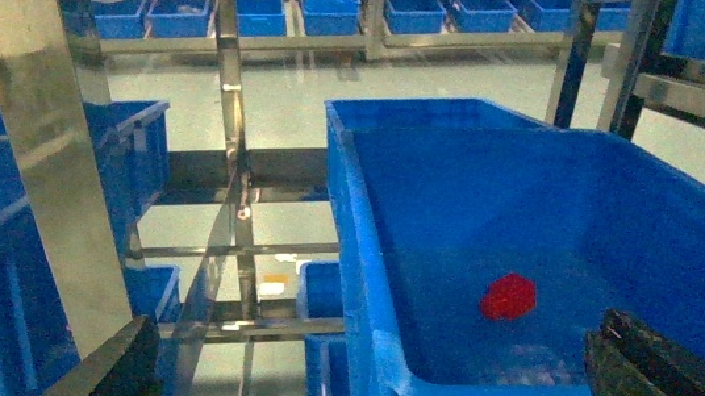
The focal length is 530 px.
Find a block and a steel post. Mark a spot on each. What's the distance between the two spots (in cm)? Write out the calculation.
Block: pixel (509, 296), depth ≈ 55.9 cm
Steel post: pixel (32, 136), depth ≈ 24.2 cm
Offset across the image ≈ 35.0 cm
Depth offset = 55.9 − 24.2 = 31.7 cm
Distance = √(offset across the image² + depth offset²) = √(35.0² + 31.7²) = 47.2 cm
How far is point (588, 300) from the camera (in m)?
0.591
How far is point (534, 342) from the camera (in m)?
0.531
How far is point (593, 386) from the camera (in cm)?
10.1
